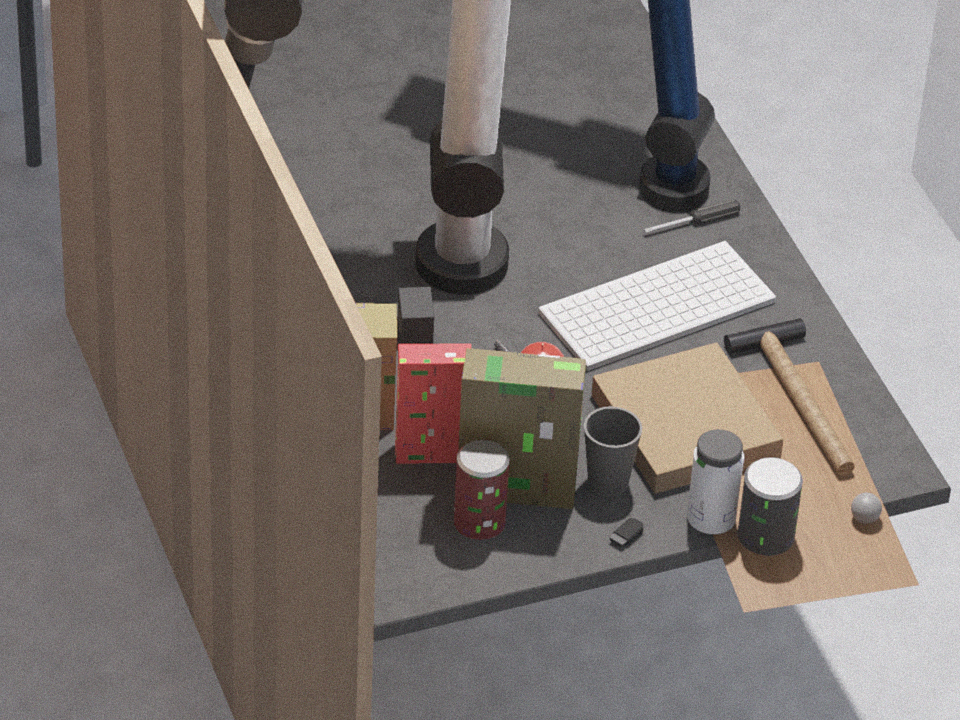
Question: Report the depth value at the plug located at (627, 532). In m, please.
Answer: 4.69 metres

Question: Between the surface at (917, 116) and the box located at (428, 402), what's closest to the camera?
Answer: the box located at (428, 402)

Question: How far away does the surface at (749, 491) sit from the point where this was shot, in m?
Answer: 4.63 metres

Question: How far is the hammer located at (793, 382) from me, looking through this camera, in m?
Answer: 4.89 metres

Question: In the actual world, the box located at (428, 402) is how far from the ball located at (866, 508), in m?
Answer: 0.58 metres

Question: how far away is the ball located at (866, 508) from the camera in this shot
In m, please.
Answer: 4.71 metres

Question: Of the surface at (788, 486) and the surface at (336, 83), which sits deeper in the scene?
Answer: the surface at (336, 83)

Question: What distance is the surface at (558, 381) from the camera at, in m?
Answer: 4.60 metres

